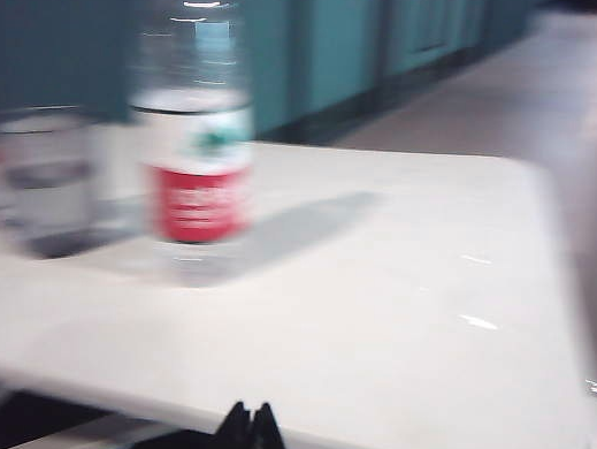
Q1. Which is closer to where the photo was taken from, pixel (x=10, y=379) or pixel (x=130, y=305)?
A1. Pixel (x=10, y=379) is nearer the lens.

Q2. Say the depth of pixel (x=283, y=403). (Unit: cm)
A2. 27.5 cm or so.

Q3. How far does the camera sit from pixel (x=184, y=350)? (Unit: cm)
A3. 31.4 cm from the camera.

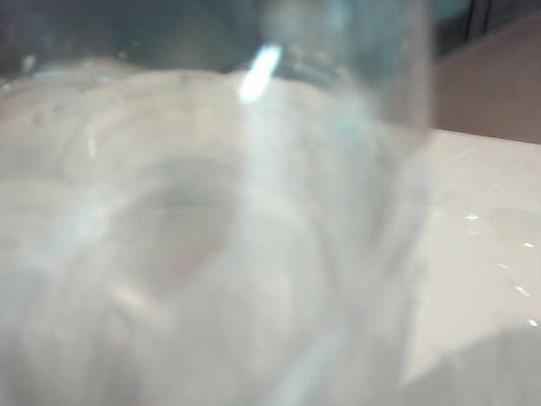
Q4. Which is closer to where the photo was taken from, pixel (x=491, y=219) or pixel (x=494, y=390)?
A4. Pixel (x=494, y=390) is nearer the lens.

Q5. Say the depth of pixel (x=215, y=371). (Unit: cm)
A5. 19.2 cm or so.

Q6. How far does the camera sit from pixel (x=333, y=405)? (Unit: cm)
A6. 18.6 cm from the camera.

